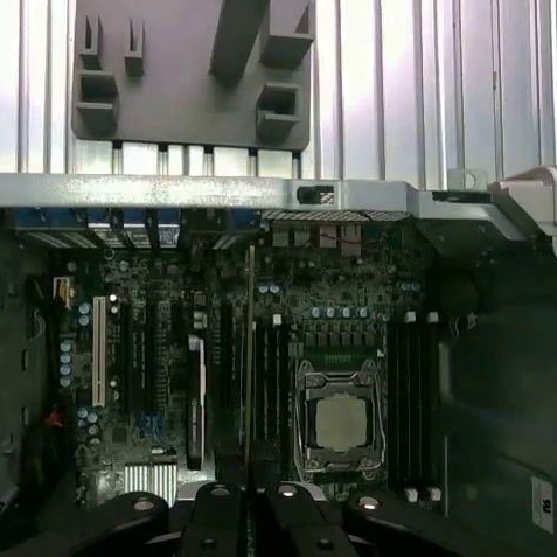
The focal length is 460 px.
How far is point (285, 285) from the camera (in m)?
0.393
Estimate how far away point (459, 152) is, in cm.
42.9
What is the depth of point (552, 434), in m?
0.282
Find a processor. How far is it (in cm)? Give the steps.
Pixel: (340, 417)
Opposite edges: (341, 394), (341, 451)
Size in the image = 451 - 394 = 57 px
True size ≈ 4.8 cm
Depth = focal length * true size / size in the image = 460 * 4.8 / 57 = 38.7 cm
